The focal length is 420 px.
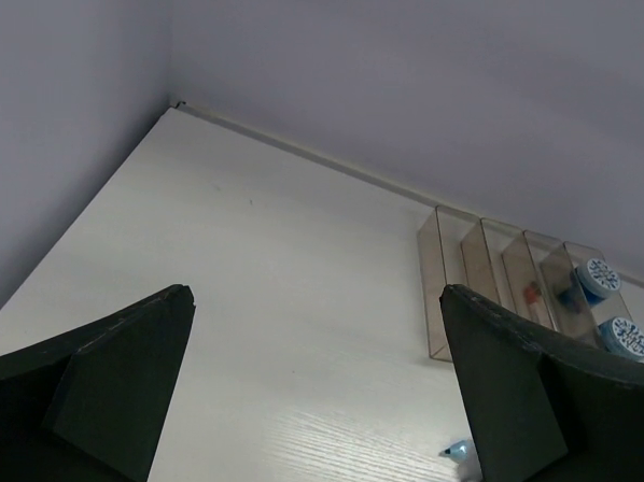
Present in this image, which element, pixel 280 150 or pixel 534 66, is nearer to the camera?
pixel 534 66

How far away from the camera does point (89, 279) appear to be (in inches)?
18.45

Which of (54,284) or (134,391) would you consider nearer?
(134,391)

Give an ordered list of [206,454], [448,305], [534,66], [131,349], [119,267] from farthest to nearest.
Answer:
1. [534,66]
2. [119,267]
3. [206,454]
4. [448,305]
5. [131,349]

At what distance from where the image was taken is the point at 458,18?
0.544 m

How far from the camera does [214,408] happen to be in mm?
423

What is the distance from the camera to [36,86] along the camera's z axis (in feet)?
1.317

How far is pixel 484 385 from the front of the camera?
0.110 metres

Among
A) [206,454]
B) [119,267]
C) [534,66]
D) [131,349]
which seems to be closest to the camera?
[131,349]

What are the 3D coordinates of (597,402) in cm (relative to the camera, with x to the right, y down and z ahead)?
(4.2, 2.5, 6.2)

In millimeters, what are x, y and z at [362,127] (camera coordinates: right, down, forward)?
(66, -185, 690)

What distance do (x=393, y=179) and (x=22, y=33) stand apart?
54.7cm

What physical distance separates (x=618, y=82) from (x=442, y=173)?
27.3cm

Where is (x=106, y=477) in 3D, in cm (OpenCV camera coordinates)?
(-4.9, 5.3, 9.5)

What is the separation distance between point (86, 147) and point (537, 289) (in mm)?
677

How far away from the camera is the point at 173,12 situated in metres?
0.617

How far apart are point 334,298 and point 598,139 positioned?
46.4 cm

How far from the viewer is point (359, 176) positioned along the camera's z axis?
72.8cm

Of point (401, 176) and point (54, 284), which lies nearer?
point (54, 284)

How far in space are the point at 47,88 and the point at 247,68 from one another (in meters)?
0.306

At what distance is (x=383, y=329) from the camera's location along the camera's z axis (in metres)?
0.539

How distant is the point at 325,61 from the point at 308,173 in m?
0.169

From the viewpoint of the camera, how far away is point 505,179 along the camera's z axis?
2.307 feet
